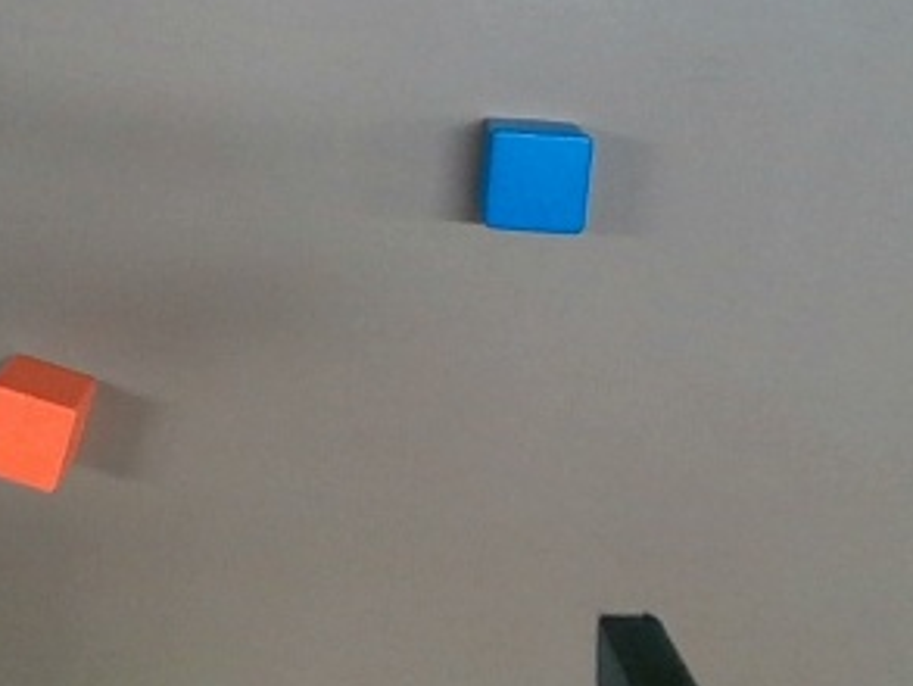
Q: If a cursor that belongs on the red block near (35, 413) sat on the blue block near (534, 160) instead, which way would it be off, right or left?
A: right
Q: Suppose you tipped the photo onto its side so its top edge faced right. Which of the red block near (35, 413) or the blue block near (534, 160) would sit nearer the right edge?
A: the blue block
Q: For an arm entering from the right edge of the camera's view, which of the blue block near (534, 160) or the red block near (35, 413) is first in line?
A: the blue block
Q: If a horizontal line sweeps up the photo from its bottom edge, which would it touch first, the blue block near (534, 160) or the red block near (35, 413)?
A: the red block
